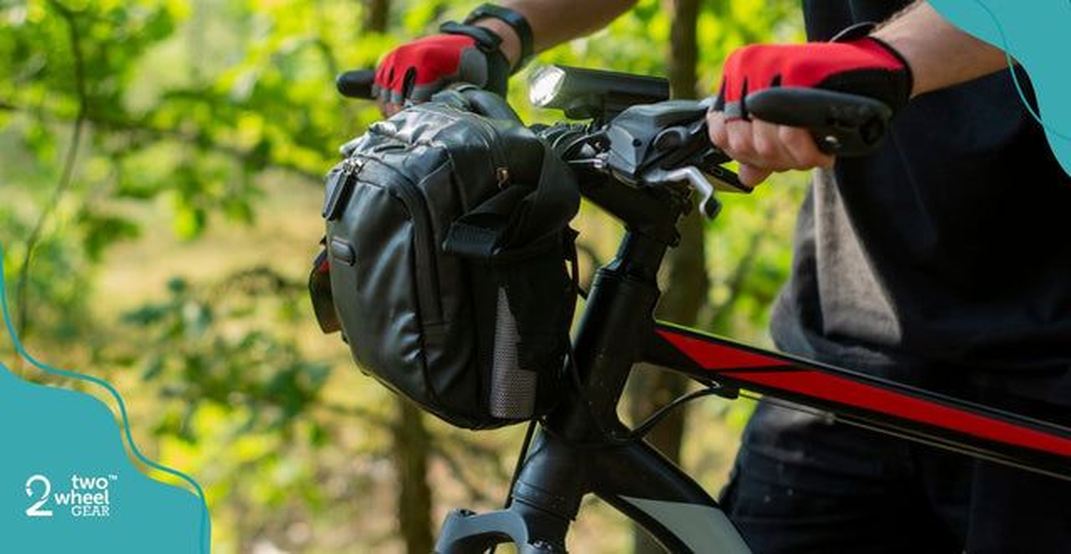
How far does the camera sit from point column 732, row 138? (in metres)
1.12 m

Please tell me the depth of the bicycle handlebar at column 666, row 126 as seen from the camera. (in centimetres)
118 cm

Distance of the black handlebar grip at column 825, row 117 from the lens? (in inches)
41 in

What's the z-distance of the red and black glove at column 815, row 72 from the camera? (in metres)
1.08 m

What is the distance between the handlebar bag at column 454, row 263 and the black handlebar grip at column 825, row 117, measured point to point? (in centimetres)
27 cm

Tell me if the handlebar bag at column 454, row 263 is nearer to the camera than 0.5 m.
No

